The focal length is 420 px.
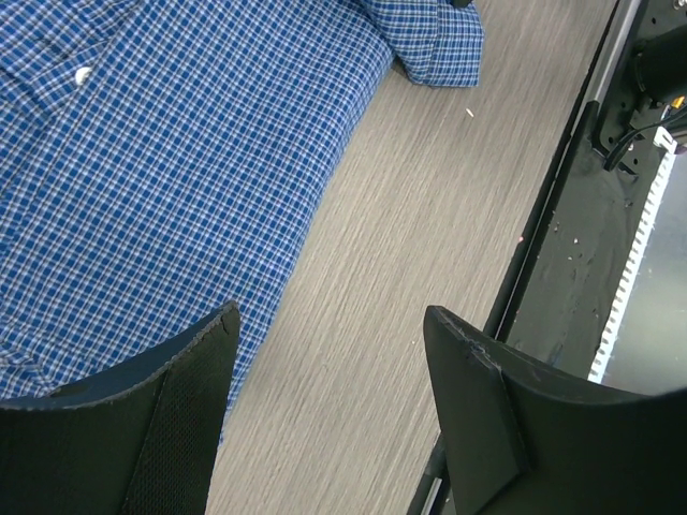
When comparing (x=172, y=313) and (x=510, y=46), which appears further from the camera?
(x=510, y=46)

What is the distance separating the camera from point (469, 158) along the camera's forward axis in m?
0.35

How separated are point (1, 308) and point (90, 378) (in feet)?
0.59

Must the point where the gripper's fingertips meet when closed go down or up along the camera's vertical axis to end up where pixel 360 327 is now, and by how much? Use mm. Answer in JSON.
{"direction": "down", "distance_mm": 32}

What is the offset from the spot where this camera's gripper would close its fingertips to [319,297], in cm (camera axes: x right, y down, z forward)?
(-1.4, 0.9, 14.9)

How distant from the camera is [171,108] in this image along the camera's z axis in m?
0.24

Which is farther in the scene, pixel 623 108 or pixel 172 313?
pixel 623 108

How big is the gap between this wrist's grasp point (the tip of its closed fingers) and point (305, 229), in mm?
130

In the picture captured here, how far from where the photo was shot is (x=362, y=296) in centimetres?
31.1

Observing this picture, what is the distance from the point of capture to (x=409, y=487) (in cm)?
32.8

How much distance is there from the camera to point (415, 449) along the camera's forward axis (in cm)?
33.0

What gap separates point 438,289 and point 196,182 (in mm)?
197

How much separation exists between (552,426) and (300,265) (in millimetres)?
239

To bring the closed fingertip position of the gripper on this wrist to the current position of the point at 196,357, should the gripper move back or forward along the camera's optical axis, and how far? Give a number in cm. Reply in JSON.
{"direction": "back", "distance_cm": 4.7}

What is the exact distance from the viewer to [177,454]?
0.294ft

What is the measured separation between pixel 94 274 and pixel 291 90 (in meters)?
0.16

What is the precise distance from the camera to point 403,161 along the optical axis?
32.3 cm

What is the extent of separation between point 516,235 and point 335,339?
18.7 cm

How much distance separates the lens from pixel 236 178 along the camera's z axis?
0.25 metres

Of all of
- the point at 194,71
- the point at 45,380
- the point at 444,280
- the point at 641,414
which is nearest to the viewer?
the point at 641,414

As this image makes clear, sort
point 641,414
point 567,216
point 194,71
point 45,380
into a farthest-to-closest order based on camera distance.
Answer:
point 567,216 > point 194,71 > point 45,380 > point 641,414

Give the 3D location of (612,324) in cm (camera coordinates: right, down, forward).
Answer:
(26.4, 6.4, 41.1)

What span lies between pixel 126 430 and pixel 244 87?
0.784 feet

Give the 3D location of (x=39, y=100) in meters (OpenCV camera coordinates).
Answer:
(-0.160, -0.084, 0.219)

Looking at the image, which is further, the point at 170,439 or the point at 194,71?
the point at 194,71

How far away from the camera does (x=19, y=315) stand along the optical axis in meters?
0.22

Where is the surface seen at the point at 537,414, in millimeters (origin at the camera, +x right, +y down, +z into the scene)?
(31, 25, 68)
